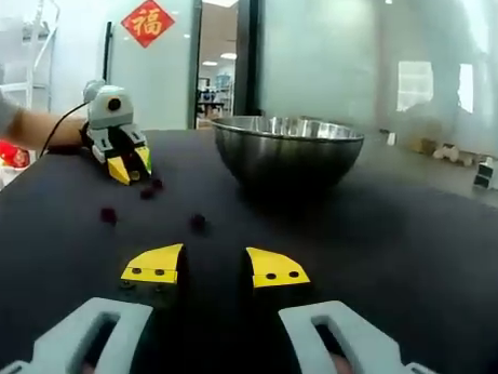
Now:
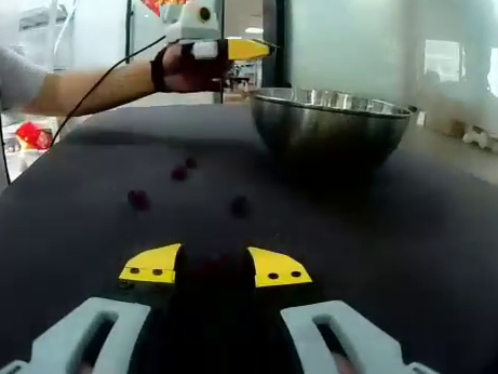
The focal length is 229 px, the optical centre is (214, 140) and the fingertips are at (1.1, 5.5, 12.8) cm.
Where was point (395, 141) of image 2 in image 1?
[350, 162]
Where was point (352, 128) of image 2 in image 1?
[306, 153]
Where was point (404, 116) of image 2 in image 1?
[358, 139]
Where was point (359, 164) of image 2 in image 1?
[314, 184]
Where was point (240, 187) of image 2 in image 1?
[203, 206]
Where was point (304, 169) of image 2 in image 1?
[263, 189]
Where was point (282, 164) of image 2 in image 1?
[243, 185]
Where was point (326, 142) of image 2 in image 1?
[283, 165]
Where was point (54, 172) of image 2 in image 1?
[34, 187]
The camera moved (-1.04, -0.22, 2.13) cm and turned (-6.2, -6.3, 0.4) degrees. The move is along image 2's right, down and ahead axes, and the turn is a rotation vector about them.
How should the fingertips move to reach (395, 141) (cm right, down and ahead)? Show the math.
In image 1: (350, 162)
Lens distortion: too large to triangulate
Depth by eye ≈ 16.9 cm
Right of the camera ≈ 17.4 cm
Down from the camera ≈ 0.1 cm
From the fingertips = (right, down, depth) − fingertips = (17.4, 0.1, 16.9) − (1.1, 5.5, 12.8) = (16.3, -5.4, 4.1) cm
Between the fingers? no
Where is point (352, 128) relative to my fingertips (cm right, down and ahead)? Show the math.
In image 1: (306, 153)
Lens distortion: too large to triangulate
Depth by eye ≈ 15.9 cm
Right of the camera ≈ 11.0 cm
Down from the camera ≈ -1.0 cm
From the fingertips = (right, down, depth) − fingertips = (11.0, -1.0, 15.9) − (1.1, 5.5, 12.8) = (9.9, -6.5, 3.1) cm
Between the fingers? no
